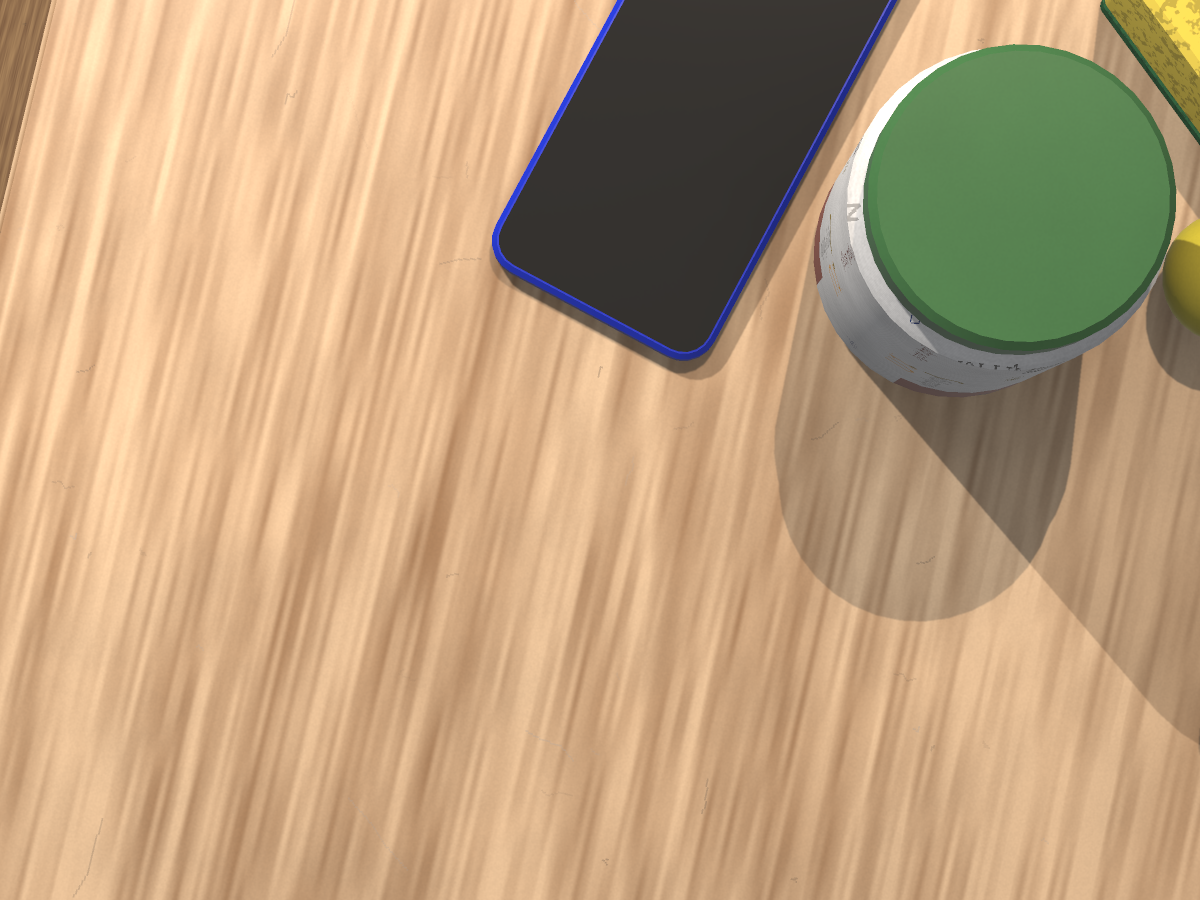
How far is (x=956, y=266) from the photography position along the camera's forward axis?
1.947 feet

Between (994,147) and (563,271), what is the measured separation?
154 millimetres

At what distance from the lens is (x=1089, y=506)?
710mm

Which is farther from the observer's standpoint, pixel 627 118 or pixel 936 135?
pixel 627 118

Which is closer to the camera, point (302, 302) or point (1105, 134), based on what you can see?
point (1105, 134)

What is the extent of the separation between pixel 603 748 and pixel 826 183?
0.570ft

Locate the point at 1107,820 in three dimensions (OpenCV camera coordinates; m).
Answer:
(0.144, 0.105, 0.706)

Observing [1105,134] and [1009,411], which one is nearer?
[1105,134]

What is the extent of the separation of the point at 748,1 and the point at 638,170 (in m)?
0.058

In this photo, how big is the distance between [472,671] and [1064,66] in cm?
24.1

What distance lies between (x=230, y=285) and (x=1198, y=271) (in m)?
0.272

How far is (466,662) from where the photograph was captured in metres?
0.708

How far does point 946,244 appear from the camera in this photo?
1.948 ft

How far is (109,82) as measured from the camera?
28.19 inches

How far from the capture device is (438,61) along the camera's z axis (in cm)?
71.6

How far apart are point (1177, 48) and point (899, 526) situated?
15.3 centimetres

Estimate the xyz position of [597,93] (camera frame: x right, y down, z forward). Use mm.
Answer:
(-1, -101, 708)

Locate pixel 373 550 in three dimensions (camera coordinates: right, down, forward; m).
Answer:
(-0.065, 0.029, 0.709)

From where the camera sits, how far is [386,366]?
71.2 centimetres

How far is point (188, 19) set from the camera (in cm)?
71.7

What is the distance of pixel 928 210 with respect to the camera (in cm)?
59.4
